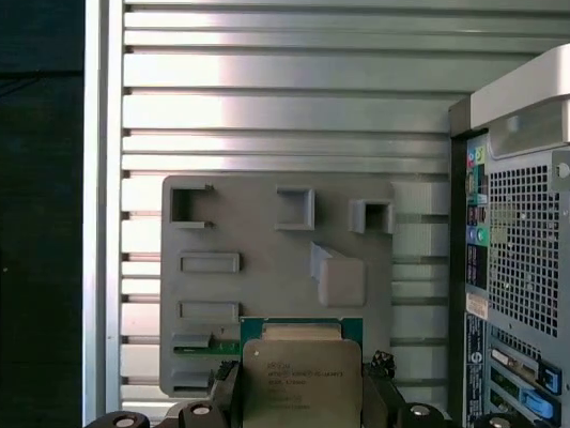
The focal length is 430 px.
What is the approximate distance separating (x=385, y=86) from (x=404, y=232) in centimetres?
14.2

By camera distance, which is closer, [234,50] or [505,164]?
[505,164]

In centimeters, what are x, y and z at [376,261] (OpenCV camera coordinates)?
(8.7, 4.5, 40.4)

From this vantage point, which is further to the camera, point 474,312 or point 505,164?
point 474,312

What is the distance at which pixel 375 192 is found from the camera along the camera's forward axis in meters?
0.404

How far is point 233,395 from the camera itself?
132 millimetres

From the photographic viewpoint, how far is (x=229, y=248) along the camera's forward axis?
39.9cm

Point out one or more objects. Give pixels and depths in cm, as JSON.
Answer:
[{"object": "cpu", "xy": [301, 400], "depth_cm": 15.3}]

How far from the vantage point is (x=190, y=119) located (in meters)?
0.404

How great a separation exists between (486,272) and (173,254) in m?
0.276

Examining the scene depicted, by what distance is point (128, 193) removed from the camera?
0.404 m

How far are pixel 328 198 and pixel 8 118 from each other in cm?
121.0

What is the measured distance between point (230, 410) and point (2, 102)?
1.418 metres

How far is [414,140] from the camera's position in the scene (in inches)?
16.12

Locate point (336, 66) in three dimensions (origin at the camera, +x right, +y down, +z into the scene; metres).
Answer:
(0.049, -0.141, 0.406)

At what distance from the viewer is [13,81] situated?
1128mm

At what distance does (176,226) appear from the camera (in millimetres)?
360

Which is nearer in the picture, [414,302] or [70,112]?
[414,302]
